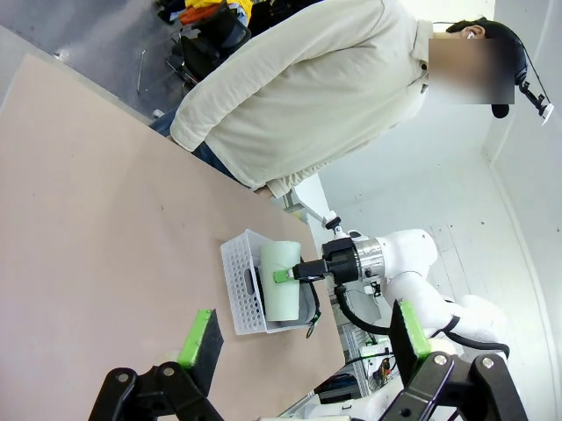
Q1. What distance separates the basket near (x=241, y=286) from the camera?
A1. approx. 61.5 cm

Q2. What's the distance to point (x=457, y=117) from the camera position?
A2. approx. 308.4 cm

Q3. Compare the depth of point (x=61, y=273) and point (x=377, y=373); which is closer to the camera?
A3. point (x=61, y=273)

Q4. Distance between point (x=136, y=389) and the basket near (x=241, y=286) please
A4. approx. 53.8 cm

